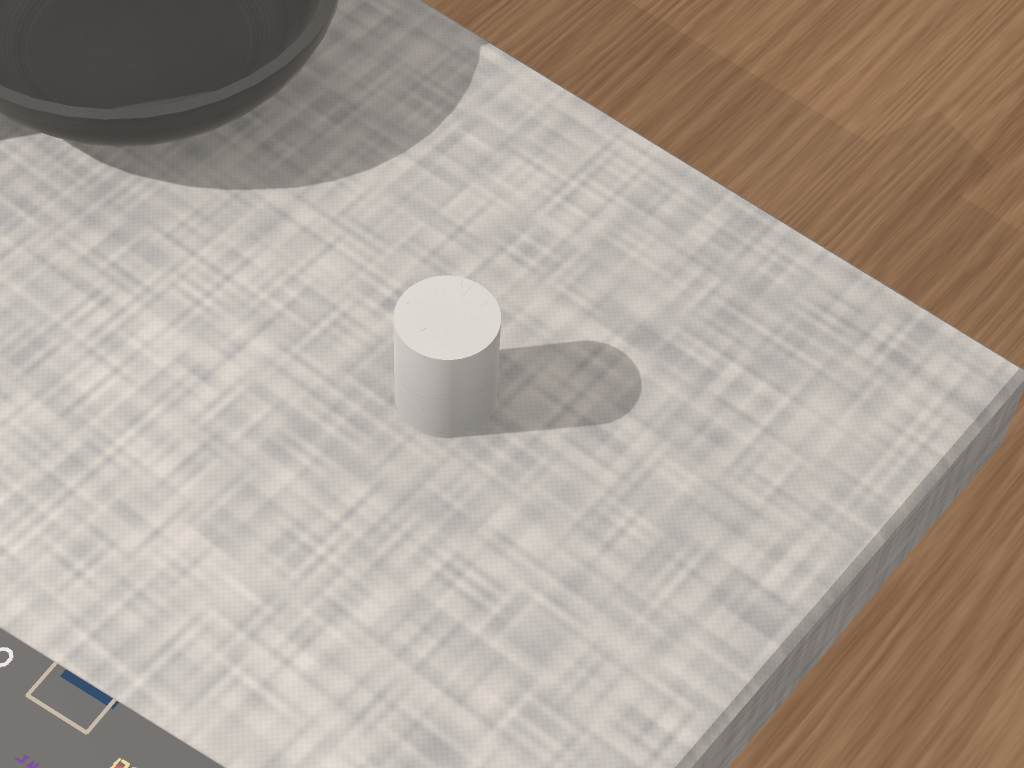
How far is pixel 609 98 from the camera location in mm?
1710

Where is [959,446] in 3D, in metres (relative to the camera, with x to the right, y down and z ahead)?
(0.094, 0.013, 0.439)

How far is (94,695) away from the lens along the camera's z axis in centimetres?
39.4

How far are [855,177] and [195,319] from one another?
127.5 cm

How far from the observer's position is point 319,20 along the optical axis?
1.523ft

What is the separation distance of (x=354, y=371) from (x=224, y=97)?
65mm

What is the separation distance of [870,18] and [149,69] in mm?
1368

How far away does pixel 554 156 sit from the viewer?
1.581 feet

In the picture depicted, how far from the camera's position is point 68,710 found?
39.2 cm

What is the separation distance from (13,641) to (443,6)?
1415 millimetres

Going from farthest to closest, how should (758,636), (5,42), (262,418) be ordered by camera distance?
(5,42) > (262,418) > (758,636)

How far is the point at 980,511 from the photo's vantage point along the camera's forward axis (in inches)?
58.37

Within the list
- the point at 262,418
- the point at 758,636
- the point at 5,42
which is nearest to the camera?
the point at 758,636

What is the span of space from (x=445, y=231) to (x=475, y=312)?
52mm

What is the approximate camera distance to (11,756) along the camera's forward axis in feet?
1.267

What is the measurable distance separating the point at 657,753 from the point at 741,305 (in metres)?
0.110

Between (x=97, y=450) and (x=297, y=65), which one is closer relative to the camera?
(x=97, y=450)

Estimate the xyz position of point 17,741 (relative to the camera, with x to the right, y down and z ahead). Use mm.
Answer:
(-91, 66, 388)

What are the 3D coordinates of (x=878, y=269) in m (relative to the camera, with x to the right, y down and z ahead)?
(0.282, -0.088, 1.612)

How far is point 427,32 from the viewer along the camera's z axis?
0.504 meters

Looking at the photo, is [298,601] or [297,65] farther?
[297,65]

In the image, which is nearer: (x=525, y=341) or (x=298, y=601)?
(x=298, y=601)

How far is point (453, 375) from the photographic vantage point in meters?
0.417
